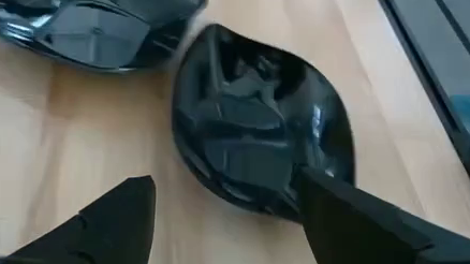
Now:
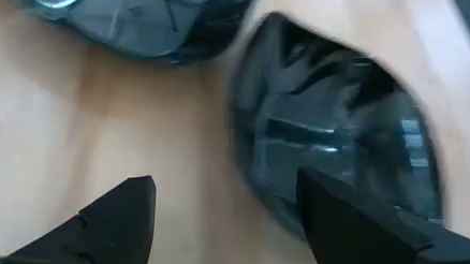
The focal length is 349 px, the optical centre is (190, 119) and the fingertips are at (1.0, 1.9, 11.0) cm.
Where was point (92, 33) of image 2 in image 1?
[58, 53]
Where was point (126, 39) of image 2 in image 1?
[86, 55]
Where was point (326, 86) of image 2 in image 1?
[260, 84]
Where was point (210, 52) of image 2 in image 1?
[155, 60]
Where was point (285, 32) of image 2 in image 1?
[221, 41]
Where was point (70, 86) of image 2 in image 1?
[41, 98]
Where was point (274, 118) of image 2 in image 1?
[215, 114]
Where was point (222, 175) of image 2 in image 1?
[173, 165]
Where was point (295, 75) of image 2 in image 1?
[232, 77]
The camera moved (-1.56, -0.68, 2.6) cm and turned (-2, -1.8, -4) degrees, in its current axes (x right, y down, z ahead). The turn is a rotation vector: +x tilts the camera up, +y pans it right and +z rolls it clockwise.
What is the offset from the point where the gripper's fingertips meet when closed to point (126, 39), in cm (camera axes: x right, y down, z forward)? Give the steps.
In image 1: (86, 55)
Lens distortion: small
With the camera's turn undone = (86, 55) rotated by (2, 1.8, 4) degrees = (102, 36)
Parallax in x = 102 - 126 = -24 px
Pixels from centre = 102 - 190 = -88 px
Depth = (focal length × move right - pixels from centre × move ahead) / parallax = (349 × (-1.56) - (-88) × 2.6) / (-24) = (-544.44 - (-228.8)) / (-24) = -315.64 / (-24) = 13.2 cm
Right of the camera = (x - centre x) × depth / focal length = (126 - 190) × 13.2 / 349 = -2.4 cm
Down from the camera = (y - centre y) × depth / focal length = (39 - 119) × 13.2 / 349 = -3.0 cm
Offset = (right, down, depth) - fingertips = (-2.4, -3.0, 13.2) - (1.0, 1.9, 11.0) = (-3.4, -4.9, 2.2) cm
If I closed now, would that point be between the fingertips? no
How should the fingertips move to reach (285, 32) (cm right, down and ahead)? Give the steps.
In image 1: (221, 41)
Lens distortion: small
With the camera's turn undone = (221, 41) rotated by (2, 1.8, 4) degrees = (238, 31)
Parallax in x = 238 - 285 = -47 px
Pixels from centre = 238 - 190 = 48 px
Depth = (focal length × move right - pixels from centre × move ahead) / parallax = (349 × (-1.56) - 48 × 2.6) / (-47) = (-544.44 - 124.8) / (-47) = -669.24 / (-47) = 14.2 cm
Right of the camera = (x - centre x) × depth / focal length = (285 - 190) × 14.2 / 349 = 3.9 cm
Down from the camera = (y - centre y) × depth / focal length = (32 - 119) × 14.2 / 349 = -3.5 cm
Offset = (right, down, depth) - fingertips = (3.9, -3.5, 14.2) - (1.0, 1.9, 11.0) = (2.9, -5.4, 3.2) cm
If I closed now, would that point be between the fingertips? no
